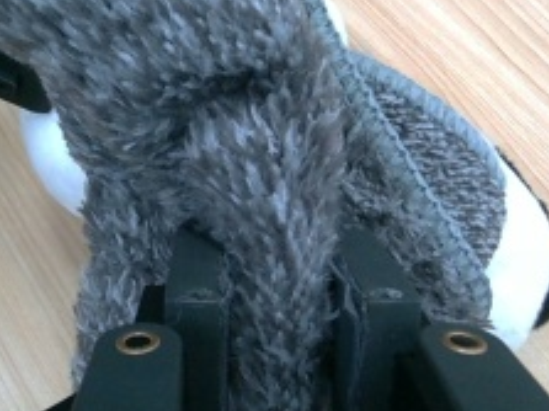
**In terms of depth, which comes first from the camera: the surface at (156, 395) or the surface at (92, 296)? Format: JSON**
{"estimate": "surface at (156, 395)"}

**How far is it from the surface at (336, 99) over to the surface at (129, 286) in meters? Format: JSON**
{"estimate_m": 0.050}

**How far from the camera would you say the surface at (336, 99) is in meters? Format: JSON**
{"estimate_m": 0.088}

**Estimate how far from the lens the surface at (294, 163) is. (Unit: meters) Format: JSON**
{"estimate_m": 0.084}

**How far back from the lens is the surface at (272, 264) in meters? Format: JSON**
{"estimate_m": 0.083}

**In three-dimensional space, how far apart are the surface at (119, 291) and the surface at (294, 163) in meters? Format: JSON**
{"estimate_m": 0.042}

**how far is it the surface at (272, 264) to the surface at (92, 296)
(Unit: meters) Format: JSON**
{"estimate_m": 0.042}

**How far from the camera would you say the surface at (129, 286) is in meters? Format: JSON**
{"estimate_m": 0.098}

